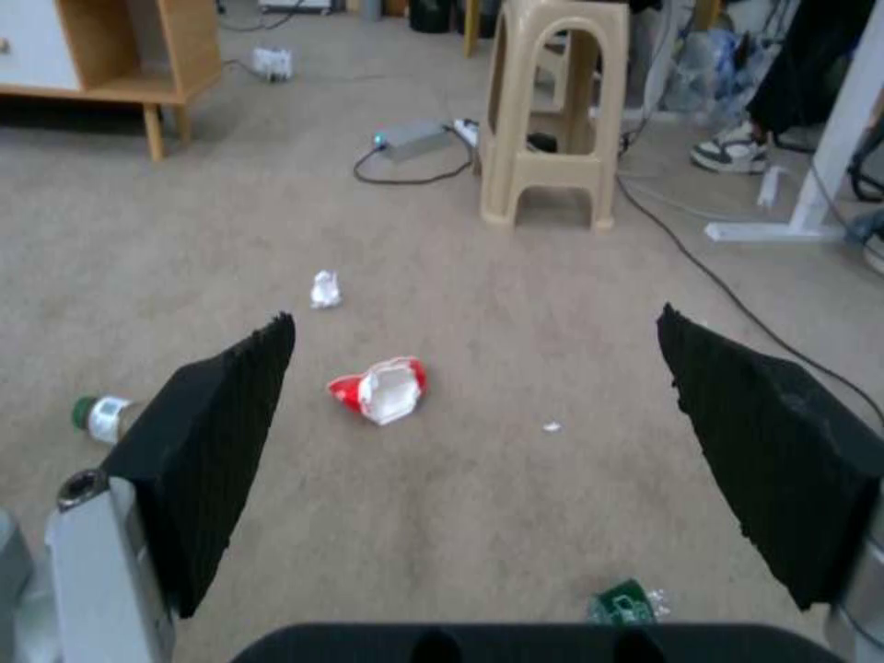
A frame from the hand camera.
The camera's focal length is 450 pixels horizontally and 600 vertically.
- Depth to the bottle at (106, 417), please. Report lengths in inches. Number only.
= 25.7
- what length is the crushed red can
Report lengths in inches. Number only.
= 5.2
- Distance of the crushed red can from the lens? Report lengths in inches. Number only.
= 28.6
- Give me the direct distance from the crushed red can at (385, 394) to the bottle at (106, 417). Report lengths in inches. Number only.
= 16.1
